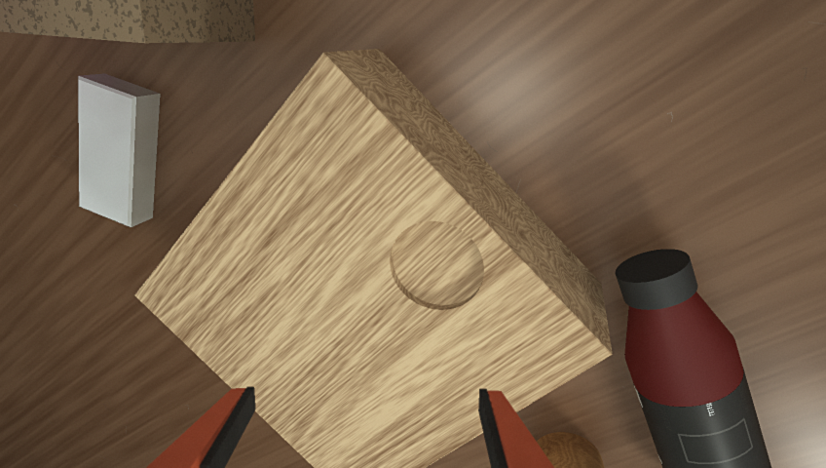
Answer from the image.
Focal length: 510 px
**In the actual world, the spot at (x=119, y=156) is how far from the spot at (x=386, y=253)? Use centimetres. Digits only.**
17.3

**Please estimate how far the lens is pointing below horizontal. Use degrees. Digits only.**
64

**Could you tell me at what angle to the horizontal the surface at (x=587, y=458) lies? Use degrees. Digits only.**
86

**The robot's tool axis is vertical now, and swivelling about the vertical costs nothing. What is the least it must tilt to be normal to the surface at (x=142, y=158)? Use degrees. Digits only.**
90

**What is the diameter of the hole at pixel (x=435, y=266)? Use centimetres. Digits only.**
3.8

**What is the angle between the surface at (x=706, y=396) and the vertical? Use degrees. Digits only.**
79

